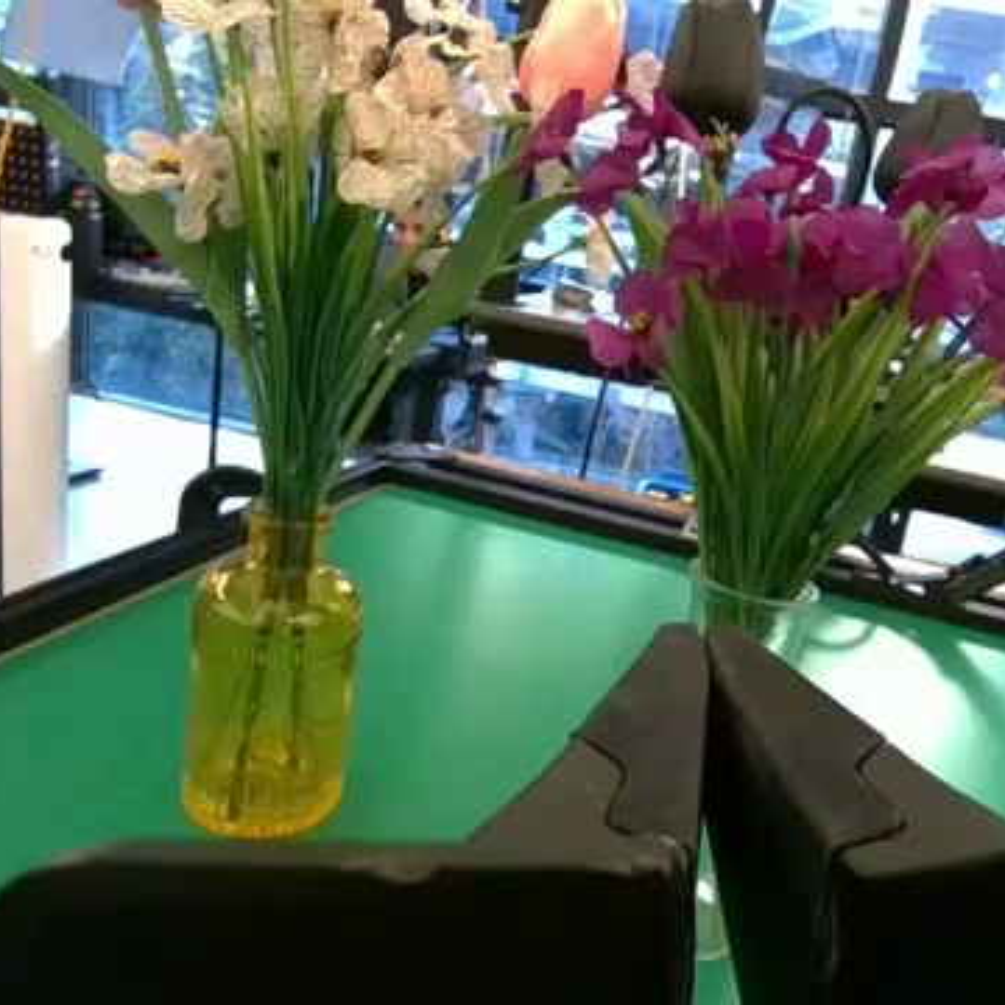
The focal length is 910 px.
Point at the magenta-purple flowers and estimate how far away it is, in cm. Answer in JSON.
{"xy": [861, 269], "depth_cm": 25.0}
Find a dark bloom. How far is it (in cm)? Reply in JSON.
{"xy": [710, 57], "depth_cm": 29.9}
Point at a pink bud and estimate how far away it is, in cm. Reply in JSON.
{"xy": [570, 51], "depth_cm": 30.5}
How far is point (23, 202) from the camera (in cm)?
204.0
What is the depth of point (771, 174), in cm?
28.0
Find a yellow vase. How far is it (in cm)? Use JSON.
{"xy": [272, 685], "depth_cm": 34.0}
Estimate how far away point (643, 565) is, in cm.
74.5
